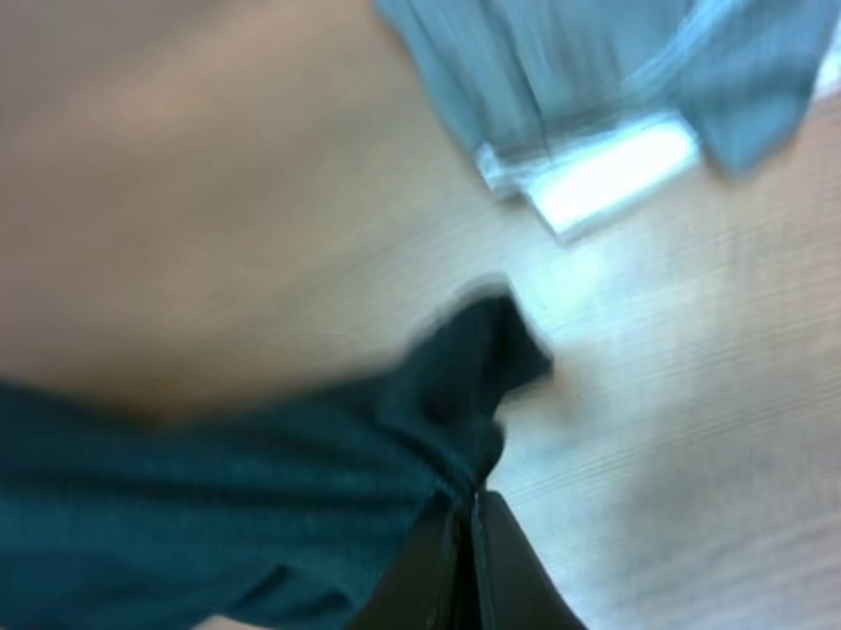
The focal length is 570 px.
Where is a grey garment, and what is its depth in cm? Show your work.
Location: (545, 70)
Endpoints: (426, 86), (813, 86)
Size in pixels = 813 - 426 = 387 px
Physical size ≈ 22.9 cm
Depth = focal length × physical size / size in pixels = 570 × 22.9 / 387 = 33.7 cm
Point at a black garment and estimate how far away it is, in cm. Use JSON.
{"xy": [102, 524], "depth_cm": 35.1}
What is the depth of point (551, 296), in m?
0.410
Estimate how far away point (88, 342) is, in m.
0.503
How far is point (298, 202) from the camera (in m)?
0.468
